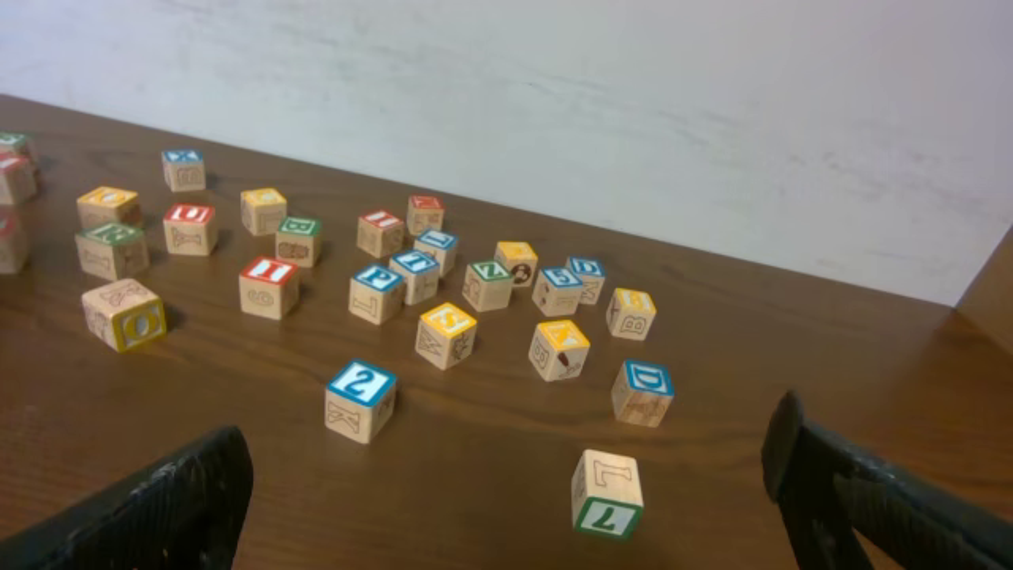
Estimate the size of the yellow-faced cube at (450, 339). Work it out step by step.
True span ~ 4.5 cm
Edges: (419, 318), (470, 352)
Span in pixels = sqrt((470 - 419)**2 + (352 - 318)**2) = 61 px
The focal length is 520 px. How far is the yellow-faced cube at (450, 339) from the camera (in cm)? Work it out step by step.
Distance = focal length * true span / span in pixels = 520 * 4.5 / 61 = 38.4 cm
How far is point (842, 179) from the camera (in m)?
0.574
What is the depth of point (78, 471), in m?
0.246
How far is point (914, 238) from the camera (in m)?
0.606
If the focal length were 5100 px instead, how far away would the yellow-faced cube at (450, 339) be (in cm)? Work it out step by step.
Distance = focal length * true span / span in pixels = 5100 * 4.5 / 61 = 376.2 cm
